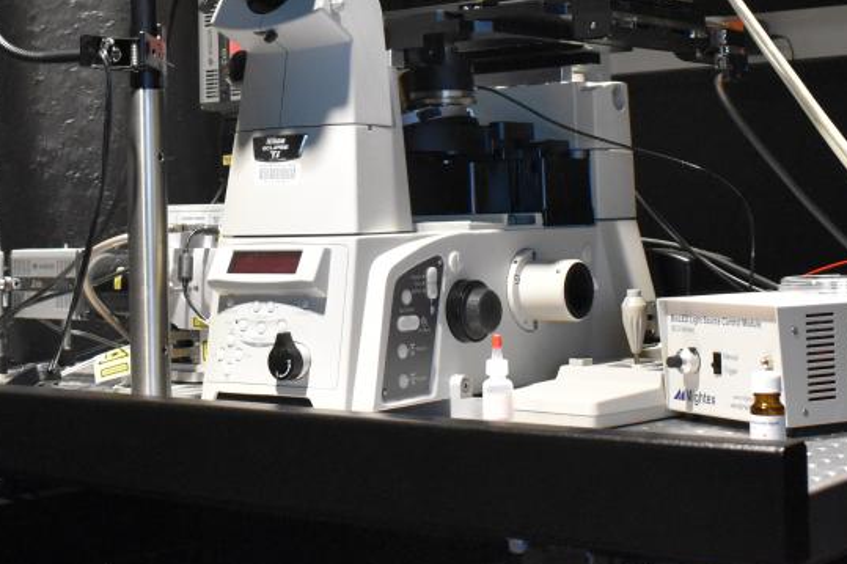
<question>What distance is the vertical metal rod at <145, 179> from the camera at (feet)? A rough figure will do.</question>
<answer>The depth is 6 ft.</answer>
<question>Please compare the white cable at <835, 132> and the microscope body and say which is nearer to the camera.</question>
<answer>the microscope body</answer>
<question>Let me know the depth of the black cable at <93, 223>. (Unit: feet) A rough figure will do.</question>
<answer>About 6 ft.</answer>
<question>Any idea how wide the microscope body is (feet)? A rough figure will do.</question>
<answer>Probably around 1 ft.</answer>
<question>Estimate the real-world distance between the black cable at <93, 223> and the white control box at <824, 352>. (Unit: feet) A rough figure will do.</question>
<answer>Close to 2 ft.</answer>
